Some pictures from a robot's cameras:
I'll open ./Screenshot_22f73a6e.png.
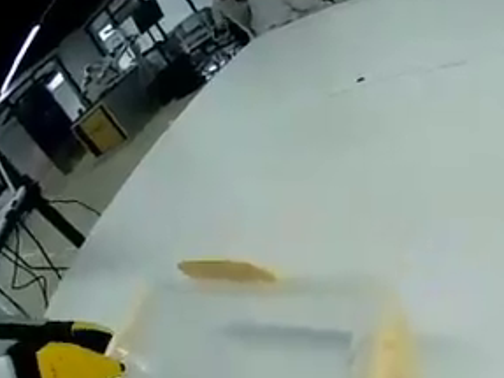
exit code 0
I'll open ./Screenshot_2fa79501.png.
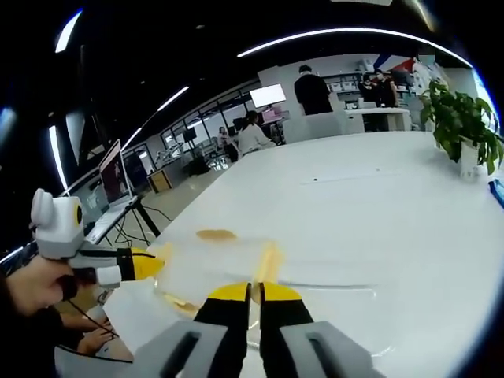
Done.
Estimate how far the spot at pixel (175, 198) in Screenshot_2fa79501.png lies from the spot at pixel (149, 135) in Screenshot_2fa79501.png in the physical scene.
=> 367 centimeters
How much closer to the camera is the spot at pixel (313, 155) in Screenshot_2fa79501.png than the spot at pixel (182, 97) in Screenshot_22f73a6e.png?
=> 390 centimeters
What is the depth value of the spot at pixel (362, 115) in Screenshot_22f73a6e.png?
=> 38 centimeters
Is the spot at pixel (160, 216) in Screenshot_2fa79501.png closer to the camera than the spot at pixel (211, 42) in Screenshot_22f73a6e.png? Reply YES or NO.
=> YES
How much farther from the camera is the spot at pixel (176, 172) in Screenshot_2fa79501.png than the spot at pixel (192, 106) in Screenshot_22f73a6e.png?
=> 343 centimeters
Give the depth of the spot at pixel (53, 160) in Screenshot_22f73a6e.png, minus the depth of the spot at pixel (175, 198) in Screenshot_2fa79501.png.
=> 198 centimeters
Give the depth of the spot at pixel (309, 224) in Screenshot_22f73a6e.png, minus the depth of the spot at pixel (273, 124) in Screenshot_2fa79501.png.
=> -272 centimeters
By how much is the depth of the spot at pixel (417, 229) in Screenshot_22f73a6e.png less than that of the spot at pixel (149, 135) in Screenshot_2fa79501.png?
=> 473 centimeters
